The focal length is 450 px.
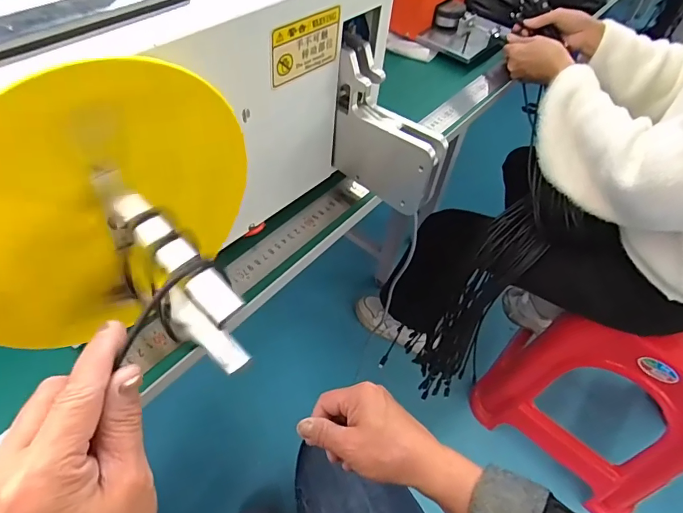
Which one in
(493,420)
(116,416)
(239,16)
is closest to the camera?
(116,416)

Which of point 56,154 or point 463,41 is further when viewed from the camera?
point 463,41

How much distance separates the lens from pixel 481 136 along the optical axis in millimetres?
1141

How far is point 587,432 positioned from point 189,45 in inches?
53.83

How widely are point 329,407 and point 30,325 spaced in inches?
8.80

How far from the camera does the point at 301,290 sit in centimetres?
108.9

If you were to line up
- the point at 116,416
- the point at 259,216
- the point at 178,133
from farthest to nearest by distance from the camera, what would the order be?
the point at 259,216 > the point at 178,133 > the point at 116,416

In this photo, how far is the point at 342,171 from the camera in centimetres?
53.7

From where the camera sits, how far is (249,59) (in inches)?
13.50

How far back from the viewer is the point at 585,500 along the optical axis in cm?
102.4

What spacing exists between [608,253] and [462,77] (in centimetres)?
37.2

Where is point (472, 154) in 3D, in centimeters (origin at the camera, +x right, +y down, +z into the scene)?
(34.1, -26.8, 118.3)

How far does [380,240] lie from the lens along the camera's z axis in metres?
1.310

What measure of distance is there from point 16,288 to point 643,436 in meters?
1.353

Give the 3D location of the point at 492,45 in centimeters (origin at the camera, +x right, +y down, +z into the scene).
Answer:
(25.6, -35.8, 76.6)

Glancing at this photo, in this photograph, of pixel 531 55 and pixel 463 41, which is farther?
pixel 463 41

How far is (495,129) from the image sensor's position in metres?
1.130

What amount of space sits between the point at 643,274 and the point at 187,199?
0.693 meters

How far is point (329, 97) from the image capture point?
0.455m

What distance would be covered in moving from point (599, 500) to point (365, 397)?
36.31 inches

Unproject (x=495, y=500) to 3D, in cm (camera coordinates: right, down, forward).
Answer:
(10.8, 17.0, 32.0)

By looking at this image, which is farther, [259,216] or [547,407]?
[547,407]

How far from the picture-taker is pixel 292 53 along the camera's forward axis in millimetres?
376
